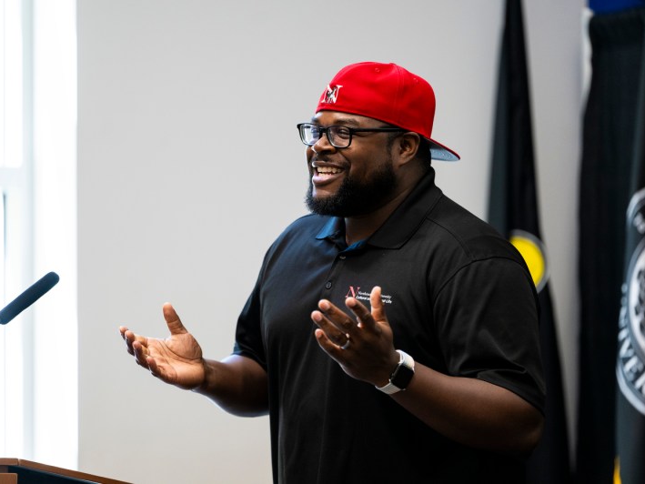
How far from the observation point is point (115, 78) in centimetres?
577

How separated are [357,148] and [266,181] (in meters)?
2.15

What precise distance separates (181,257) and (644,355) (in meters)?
1.52

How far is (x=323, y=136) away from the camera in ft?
13.1

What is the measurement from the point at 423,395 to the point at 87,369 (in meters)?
2.59

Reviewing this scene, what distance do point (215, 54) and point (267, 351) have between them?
82.4 inches

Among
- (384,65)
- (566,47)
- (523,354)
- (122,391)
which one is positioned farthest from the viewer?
(566,47)

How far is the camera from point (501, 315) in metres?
3.44

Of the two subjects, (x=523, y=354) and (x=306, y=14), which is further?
(x=306, y=14)

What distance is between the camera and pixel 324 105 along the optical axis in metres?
4.05

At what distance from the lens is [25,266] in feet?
21.0

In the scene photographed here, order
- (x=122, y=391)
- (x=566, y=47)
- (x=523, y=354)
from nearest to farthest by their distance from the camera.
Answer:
(x=523, y=354) → (x=122, y=391) → (x=566, y=47)

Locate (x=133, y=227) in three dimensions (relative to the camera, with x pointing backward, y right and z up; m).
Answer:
(-5.79, -0.60, 0.04)

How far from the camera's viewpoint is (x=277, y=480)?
13.5ft

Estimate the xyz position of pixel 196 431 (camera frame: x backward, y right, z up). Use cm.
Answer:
(-585, -40, -61)

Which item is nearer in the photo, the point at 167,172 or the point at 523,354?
the point at 523,354

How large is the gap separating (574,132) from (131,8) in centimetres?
197

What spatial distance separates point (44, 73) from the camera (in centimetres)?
628

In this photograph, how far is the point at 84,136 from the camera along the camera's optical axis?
5.70 metres

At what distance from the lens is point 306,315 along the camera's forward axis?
3.93 m

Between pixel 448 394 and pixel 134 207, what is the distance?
269cm

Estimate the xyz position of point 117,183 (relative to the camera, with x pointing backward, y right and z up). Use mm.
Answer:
(-5767, -646, 185)
